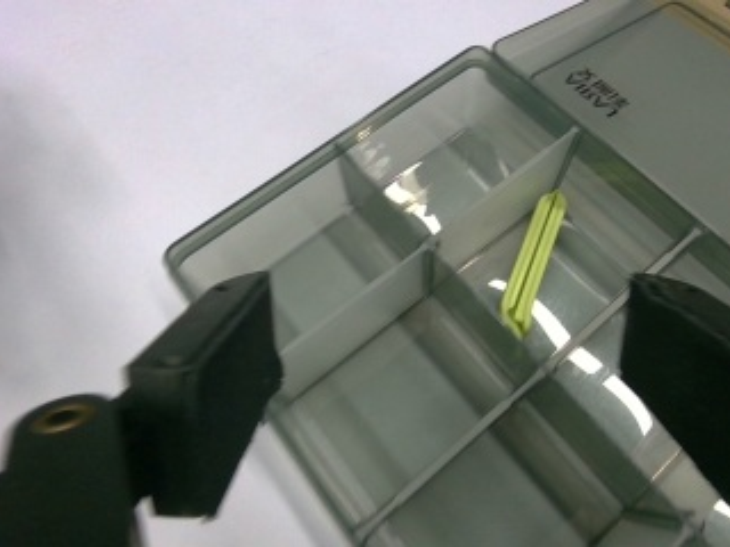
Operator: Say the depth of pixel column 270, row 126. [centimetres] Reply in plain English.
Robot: By my estimate, pixel column 270, row 126 is 22.2 centimeters from the camera.
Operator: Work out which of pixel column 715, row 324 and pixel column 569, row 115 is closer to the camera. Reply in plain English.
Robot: Measured from the camera, the closer of pixel column 715, row 324 and pixel column 569, row 115 is pixel column 715, row 324.
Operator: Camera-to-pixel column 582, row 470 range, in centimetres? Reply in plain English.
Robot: Seen from the camera, pixel column 582, row 470 lies at a depth of 15.3 centimeters.
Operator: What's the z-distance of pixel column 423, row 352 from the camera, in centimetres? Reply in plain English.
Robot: Looking through the camera, pixel column 423, row 352 is about 17.4 centimeters away.
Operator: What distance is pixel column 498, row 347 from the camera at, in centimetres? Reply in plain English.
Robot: Looking through the camera, pixel column 498, row 347 is about 15.7 centimeters away.
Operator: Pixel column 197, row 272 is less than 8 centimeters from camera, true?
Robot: No
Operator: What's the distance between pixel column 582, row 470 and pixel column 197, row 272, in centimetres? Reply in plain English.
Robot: Measured point to point, pixel column 582, row 470 and pixel column 197, row 272 are 13.9 centimeters apart.
